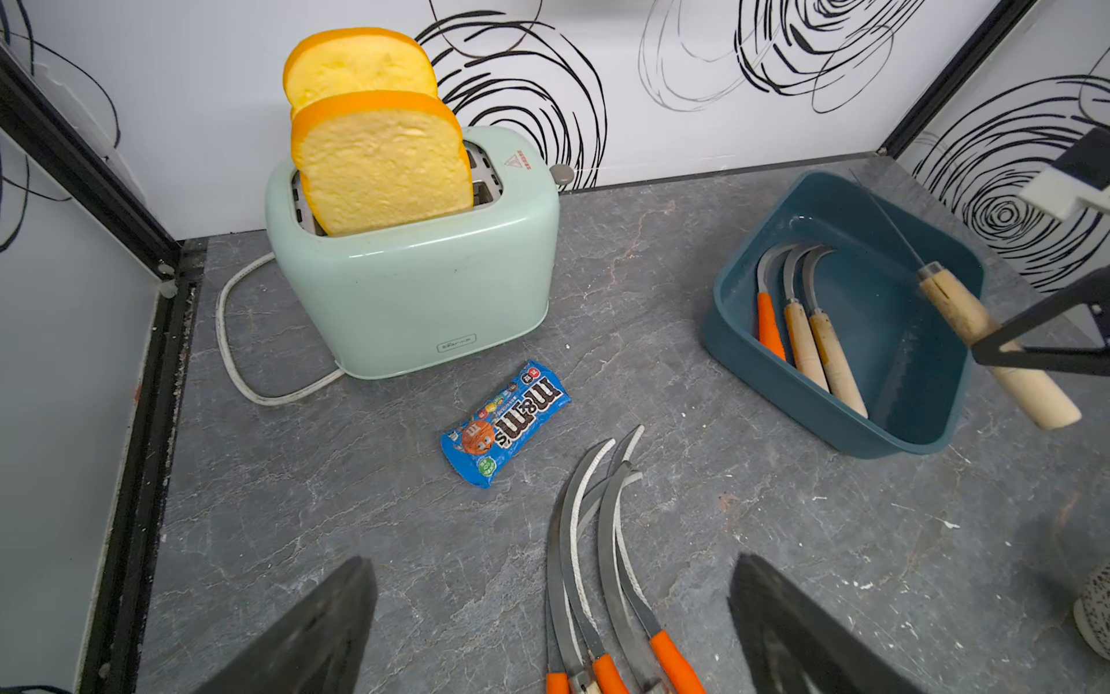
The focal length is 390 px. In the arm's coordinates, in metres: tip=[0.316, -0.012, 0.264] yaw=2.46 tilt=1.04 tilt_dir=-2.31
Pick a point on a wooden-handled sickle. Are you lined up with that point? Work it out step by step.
Wooden-handled sickle: at (961, 312)
Going straight down, the gripper lands at: (517, 602)
Gap right in the picture ≈ 0.336 m
Gap up in the picture ≈ 0.181 m
Picture right, in the arm's axes = (cos(yaw), sin(yaw)) = (cos(2.46), sin(2.46)) = (-0.777, 0.630)
Picture up, in the arm's axes = (-sin(yaw), cos(yaw)) = (-0.630, -0.777)
Move = gap right · picture right + gap up · picture up = 0.336 · (-0.777, 0.630) + 0.181 · (-0.630, -0.777) = (-0.375, 0.071) m
Goal = tip + move = (0.316, -0.012) + (-0.375, 0.071) = (-0.059, 0.059) m
Length of the move = √((-0.375)² + 0.071²) = 0.382 m
Lined up (within 0.02 m)? 0.382 ≥ 0.02, so no
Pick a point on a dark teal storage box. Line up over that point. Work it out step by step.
Dark teal storage box: at (807, 405)
Going straight down, the gripper lands at: (517, 602)
Gap right in the picture ≈ 0.277 m
Gap up in the picture ≈ 0.155 m
Picture right, in the arm's axes = (cos(yaw), sin(yaw)) = (cos(2.46), sin(2.46)) = (-0.777, 0.630)
Picture up, in the arm's axes = (-sin(yaw), cos(yaw)) = (-0.630, -0.777)
Move = gap right · picture right + gap up · picture up = 0.277 · (-0.777, 0.630) + 0.155 · (-0.630, -0.777) = (-0.313, 0.054) m
Goal = tip + move = (0.316, -0.012) + (-0.313, 0.054) = (0.003, 0.042) m
Length of the move = √((-0.313)² + 0.054²) = 0.318 m
Lined up to begin with (within 0.02 m)? 0.318 ≥ 0.02, so no
